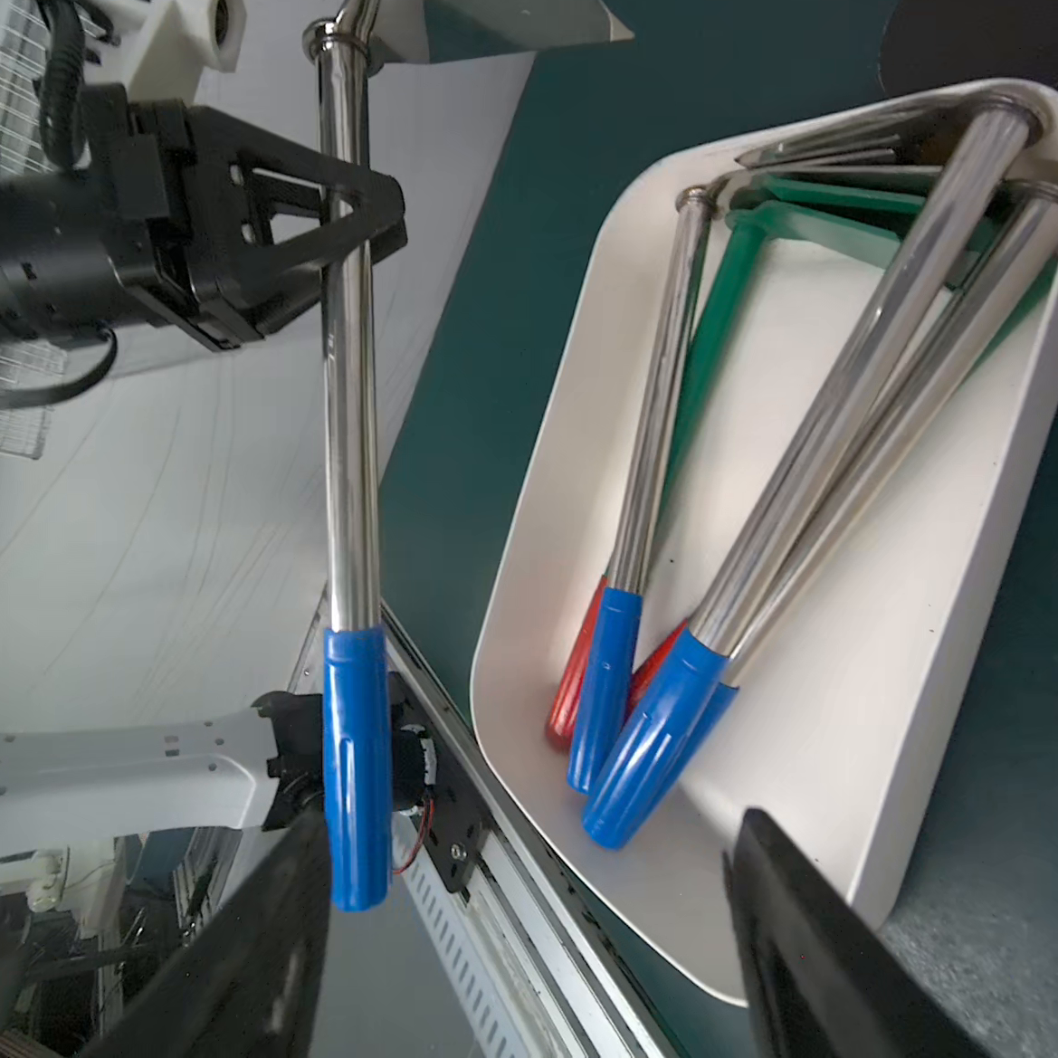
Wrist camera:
I'm curious how wide the blue handle at (x=359, y=731) is.
=> 2.6 centimetres
How far into the scene is the blue handle at (x=359, y=731), counting from the camera?
=> 24.4 centimetres
